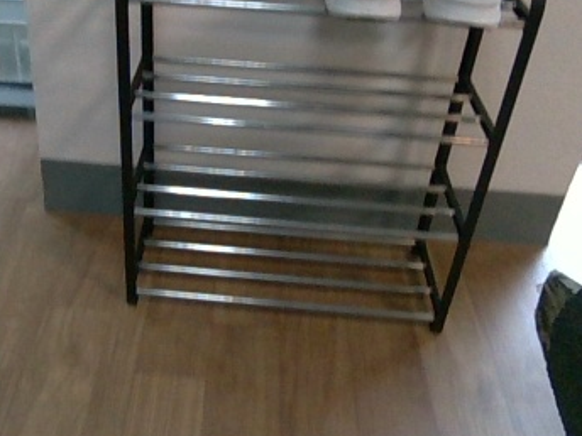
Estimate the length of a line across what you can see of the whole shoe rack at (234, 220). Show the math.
Actual span ≈ 49.9 cm
Edges: (118, 113), (505, 135)
Apparent span = √((505 - 118)² + (135 - 113)²) = 388 px
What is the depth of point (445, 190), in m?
1.034
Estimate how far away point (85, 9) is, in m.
1.005
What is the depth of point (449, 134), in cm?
104.4
